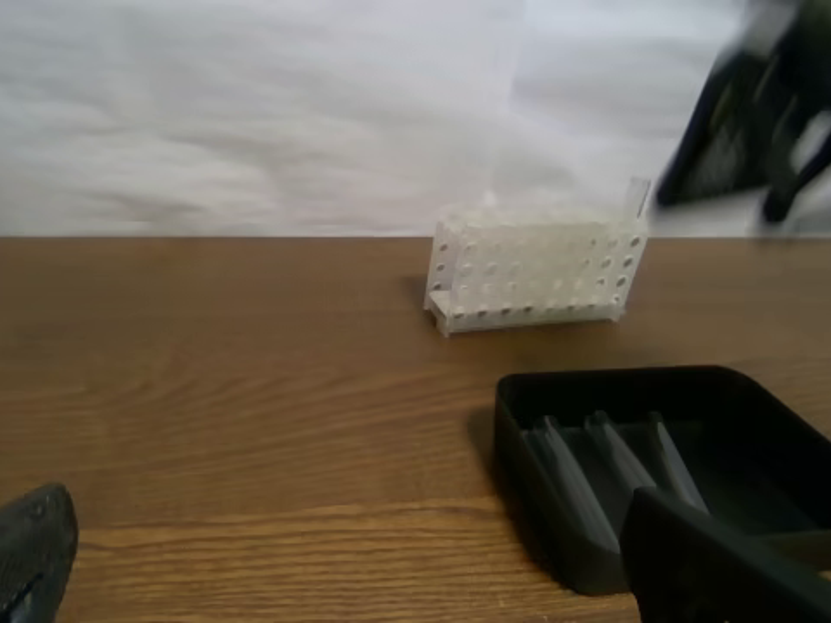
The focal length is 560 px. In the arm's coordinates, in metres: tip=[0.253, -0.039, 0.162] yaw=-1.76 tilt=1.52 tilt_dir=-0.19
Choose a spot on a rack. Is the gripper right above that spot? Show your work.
Rack: pixel (539, 269)
Spot straight below the gripper: below the image
Offset right in the image ≈ 0.158 m
Offset up in the image ≈ 0.368 m
Image right, in the arm's axes = (cos(yaw), sin(yaw)) = (cos(-1.76), sin(-1.76)) = (-0.188, -0.982)
Image up, in the arm's axes = (-sin(yaw), cos(yaw)) = (0.982, -0.188)
Move = offset right × image right + offset up × image up = 0.158 × (-0.188, -0.982) + 0.368 × (0.982, -0.188) = (0.332, -0.224) m
Target = tip + move = (0.253, -0.039) + (0.332, -0.224) = (0.585, -0.263) m
Length of the move = √(0.332² + (-0.224)²) = 0.400 m
Lined up (within 0.02 m)? 0.400 ≥ 0.02, so no
